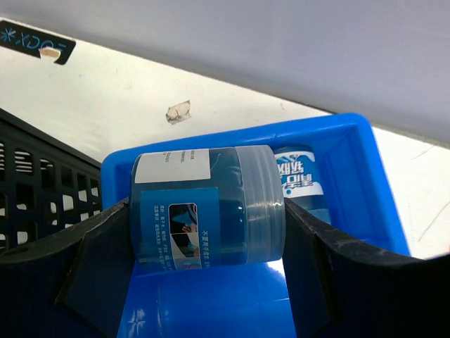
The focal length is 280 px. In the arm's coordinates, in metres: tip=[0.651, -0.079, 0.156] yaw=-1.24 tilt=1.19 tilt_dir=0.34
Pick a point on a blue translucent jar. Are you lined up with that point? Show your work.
Blue translucent jar: at (211, 207)
Where the gripper would land if lowered vertically: (209, 202)
Error right in the picture ≈ 0.003 m
Error up in the picture ≈ -0.010 m
Picture right, in the arm's axes = (cos(yaw), sin(yaw)) = (cos(-1.24), sin(-1.24)) = (0.325, -0.946)
Picture up, in the arm's axes = (-sin(yaw), cos(yaw)) = (0.946, 0.325)
Move = error right · picture right + error up · picture up = 0.003 · (0.325, -0.946) + (-0.010) · (0.946, 0.325) = (-0.008, -0.006) m
Goal = tip + move = (0.651, -0.079) + (-0.008, -0.006) = (0.643, -0.085) m
Distance to move = √((-0.008)² + (-0.006)²) = 0.010 m
Lined up (within 0.02 m)? 0.010 < 0.02, so yes
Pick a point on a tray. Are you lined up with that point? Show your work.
Tray: at (351, 170)
Where the gripper would land if lowered vertically: (209, 202)
Error right in the picture ≈ 0.103 m
Error up in the picture ≈ 0.035 m
Picture right, in the arm's axes = (cos(yaw), sin(yaw)) = (cos(-1.24), sin(-1.24)) = (0.325, -0.946)
Picture up, in the arm's axes = (-sin(yaw), cos(yaw)) = (0.946, 0.325)
Move = error right · picture right + error up · picture up = 0.103 · (0.325, -0.946) + 0.035 · (0.946, 0.325) = (0.067, -0.086) m
Goal = tip + move = (0.651, -0.079) + (0.067, -0.086) = (0.718, -0.165) m
Distance to move = √(0.067² + (-0.086)²) = 0.109 m
Lined up (within 0.02 m)? 0.109 ≥ 0.02, so no
